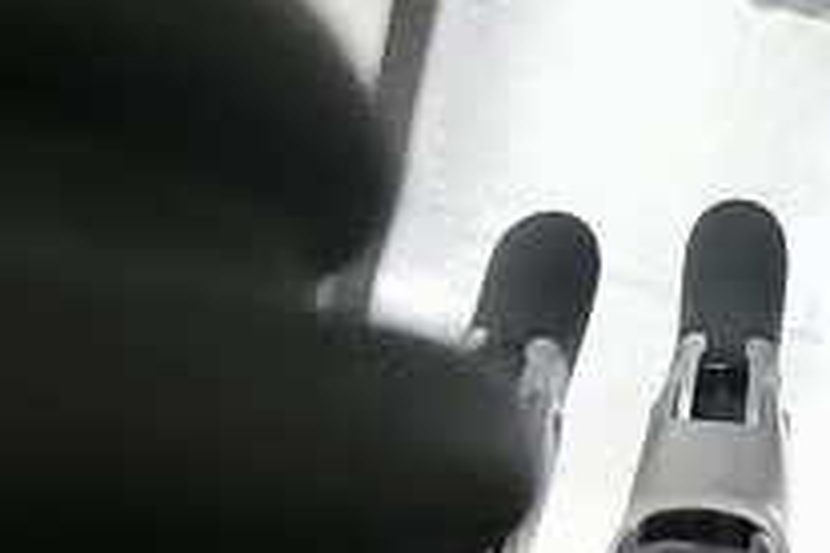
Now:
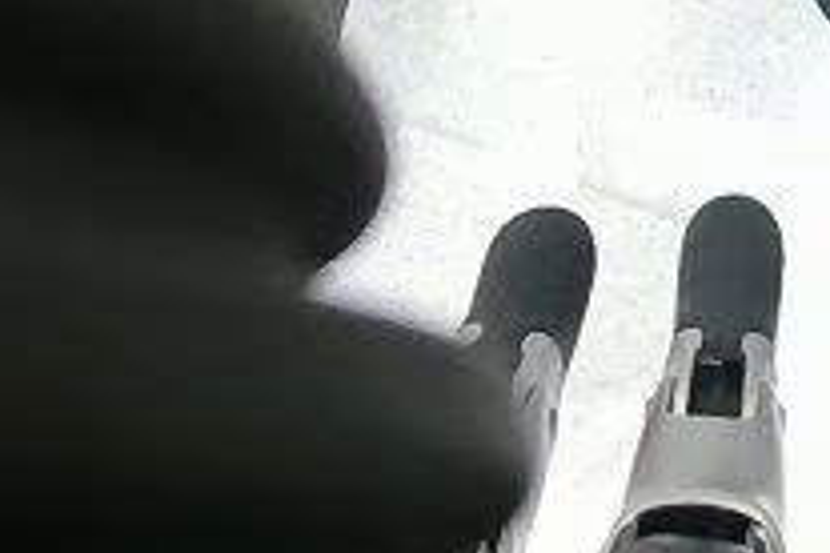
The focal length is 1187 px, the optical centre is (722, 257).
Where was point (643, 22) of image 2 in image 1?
[699, 126]
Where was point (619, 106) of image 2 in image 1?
[680, 208]
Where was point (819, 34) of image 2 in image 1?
out of view
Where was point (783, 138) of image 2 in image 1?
out of view
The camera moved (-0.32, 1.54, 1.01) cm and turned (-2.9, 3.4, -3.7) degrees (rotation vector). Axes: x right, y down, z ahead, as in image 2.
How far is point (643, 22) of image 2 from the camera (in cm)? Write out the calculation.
Same point in image 1: (699, 126)
Lens distortion: small
Without the rotation = (699, 126) rotated by (2.9, -3.4, 3.7) degrees = (639, 61)
Parallax in y = 61 - 22 = 39 px
Pixels from centre = 61 - 257 = -196 px
Depth = (focal length * move down - pixels from centre * move ahead) / parallax = (1187 * 1.54 - (-196) * 1.01) / 39 = (1827.98 - (-197.96)) / 39 = 2025.94 / 39 = 51.9 cm
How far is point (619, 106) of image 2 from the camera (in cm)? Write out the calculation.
Same point in image 1: (680, 208)
Lens distortion: small
Without the rotation = (680, 208) rotated by (2.9, -3.4, 3.7) degrees = (614, 142)
Parallax in y = 142 - 106 = 36 px
Pixels from centre = 142 - 257 = -115 px
Depth = (focal length * move down - pixels from centre * move ahead) / parallax = (1187 * 1.54 - (-115) * 1.01) / 36 = (1827.98 - (-116.15)) / 36 = 1944.13 / 36 = 54.0 cm
